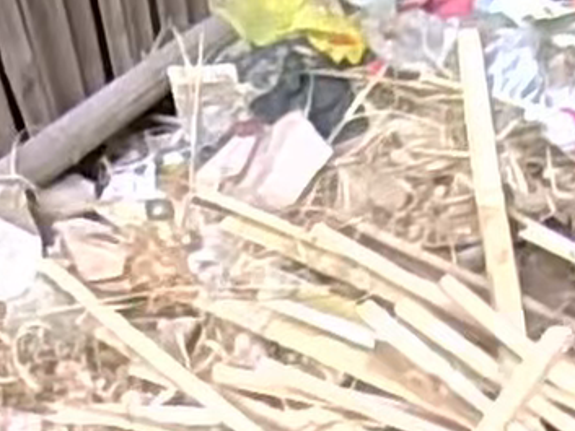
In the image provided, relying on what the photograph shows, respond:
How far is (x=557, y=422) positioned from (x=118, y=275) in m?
0.419

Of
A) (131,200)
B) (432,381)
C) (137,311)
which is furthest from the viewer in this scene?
(131,200)

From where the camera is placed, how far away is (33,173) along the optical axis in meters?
1.147

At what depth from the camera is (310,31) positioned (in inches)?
52.49

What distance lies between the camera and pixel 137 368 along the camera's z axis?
1015 millimetres

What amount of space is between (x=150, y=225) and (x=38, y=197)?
4.17 inches

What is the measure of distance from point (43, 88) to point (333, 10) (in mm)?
336

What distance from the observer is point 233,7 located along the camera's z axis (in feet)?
4.653

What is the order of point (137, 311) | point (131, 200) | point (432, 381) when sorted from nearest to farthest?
point (432, 381) < point (137, 311) < point (131, 200)

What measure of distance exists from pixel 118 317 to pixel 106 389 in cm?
6.2

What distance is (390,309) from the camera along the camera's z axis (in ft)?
3.179

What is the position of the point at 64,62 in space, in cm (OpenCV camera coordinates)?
(-21.8, -15.0, 121.3)

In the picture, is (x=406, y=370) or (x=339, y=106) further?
(x=339, y=106)

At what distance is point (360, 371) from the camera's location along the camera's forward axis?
0.956 meters

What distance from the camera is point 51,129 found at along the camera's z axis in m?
1.194

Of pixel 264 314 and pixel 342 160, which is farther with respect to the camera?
pixel 342 160

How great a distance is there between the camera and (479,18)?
1330mm

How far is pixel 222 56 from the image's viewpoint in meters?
1.324

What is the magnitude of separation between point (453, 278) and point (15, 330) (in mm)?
374

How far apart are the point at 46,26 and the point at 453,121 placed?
0.407 metres

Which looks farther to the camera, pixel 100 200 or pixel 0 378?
pixel 100 200

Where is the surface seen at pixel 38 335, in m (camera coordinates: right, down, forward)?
(-0.212, 0.103, 1.052)

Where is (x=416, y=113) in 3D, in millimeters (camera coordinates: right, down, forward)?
(131, -104, 1237)
